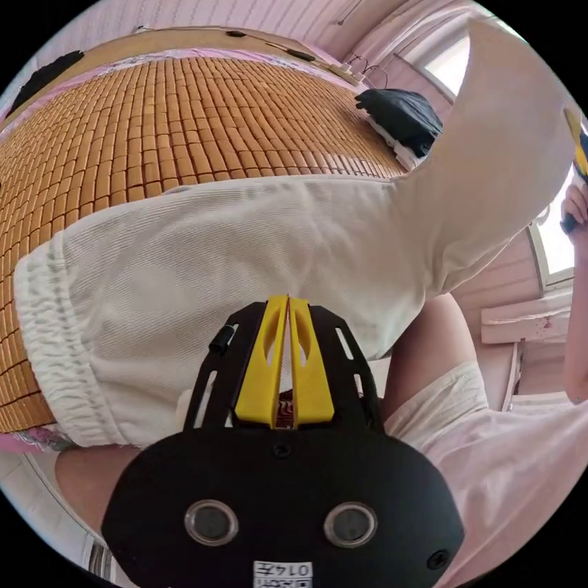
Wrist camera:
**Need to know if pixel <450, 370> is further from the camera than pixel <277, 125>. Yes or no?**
no

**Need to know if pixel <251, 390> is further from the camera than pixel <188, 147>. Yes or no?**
no

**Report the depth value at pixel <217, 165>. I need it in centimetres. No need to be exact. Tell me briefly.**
Around 25cm.

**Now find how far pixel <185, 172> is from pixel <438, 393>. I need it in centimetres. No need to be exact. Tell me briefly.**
approx 51cm

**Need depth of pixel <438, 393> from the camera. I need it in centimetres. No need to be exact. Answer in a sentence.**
I'd estimate 24cm.

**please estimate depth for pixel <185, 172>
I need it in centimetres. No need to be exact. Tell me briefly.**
22cm or so.

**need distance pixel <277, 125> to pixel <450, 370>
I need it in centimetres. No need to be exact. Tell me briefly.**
About 58cm, straight-line.

